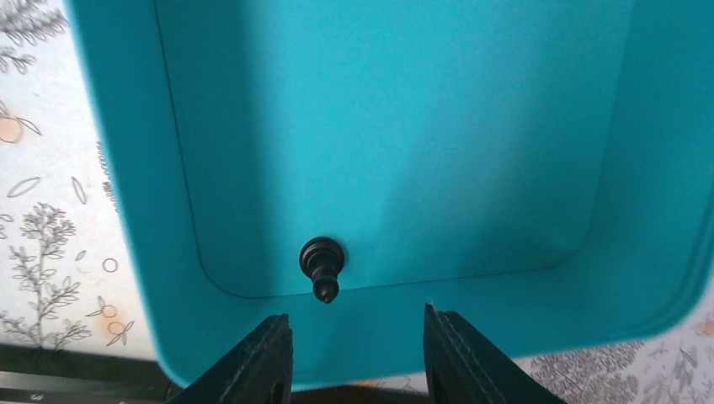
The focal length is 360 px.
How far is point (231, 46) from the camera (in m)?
0.129
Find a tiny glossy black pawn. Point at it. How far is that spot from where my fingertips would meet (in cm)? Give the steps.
Where the fingertips would meet: pixel (365, 333), depth ≈ 9.5 cm
Tiny glossy black pawn: pixel (321, 254), depth ≈ 15.3 cm
Forward = object depth - fingertip depth = 15.3 - 9.5 = 5.8 cm
Right of the fingertips ≈ -1.8 cm
Down from the fingertips ≈ -1.3 cm
Total distance = √(forward² + right² + down²) = √(5.8² + (-1.8)² + (-1.3)²) = 6.2 cm
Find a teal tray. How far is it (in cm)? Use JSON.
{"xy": [471, 135], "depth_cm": 15.3}
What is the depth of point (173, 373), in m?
0.103
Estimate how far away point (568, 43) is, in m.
0.147
